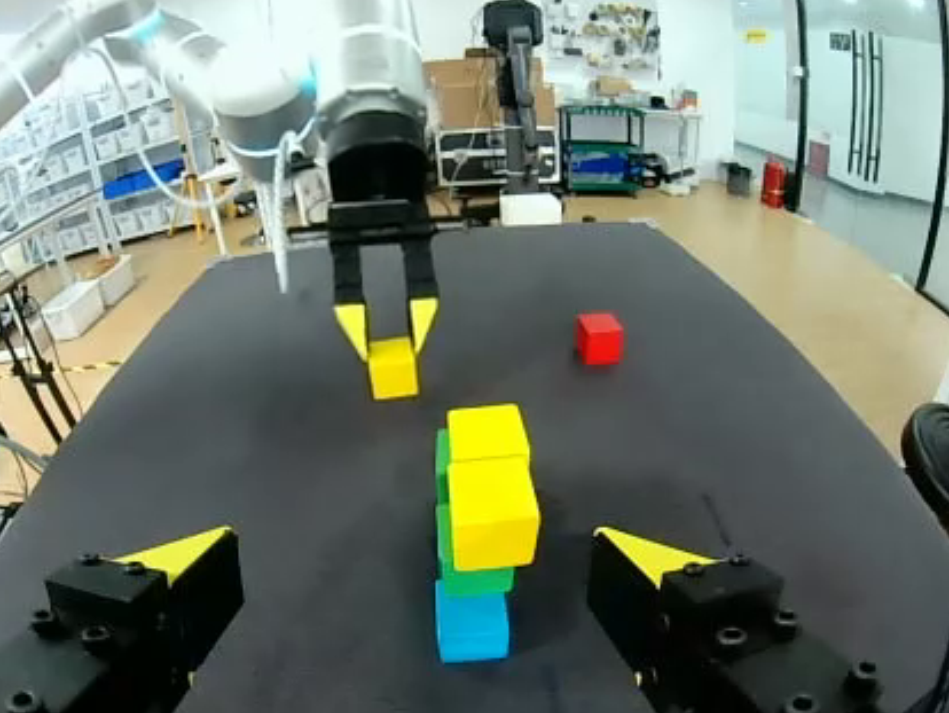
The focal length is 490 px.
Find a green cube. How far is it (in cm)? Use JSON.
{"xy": [459, 583], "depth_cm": 18.7}
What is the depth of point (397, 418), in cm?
34.4
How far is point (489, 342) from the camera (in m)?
0.420
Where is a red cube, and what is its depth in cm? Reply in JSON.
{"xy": [597, 331], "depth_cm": 36.7}
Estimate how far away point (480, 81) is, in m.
3.427
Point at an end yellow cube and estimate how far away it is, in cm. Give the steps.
Pixel: (480, 429)
Edge pixels: (448, 434), (523, 431)
Apparent size = sqrt((523 - 448)**2 + (434 - 431)**2) = 75 px
Physical size ~ 3.0 cm
Distance from the camera = focal length * physical size / apparent size = 490 * 3.0 / 75 = 19.6 cm
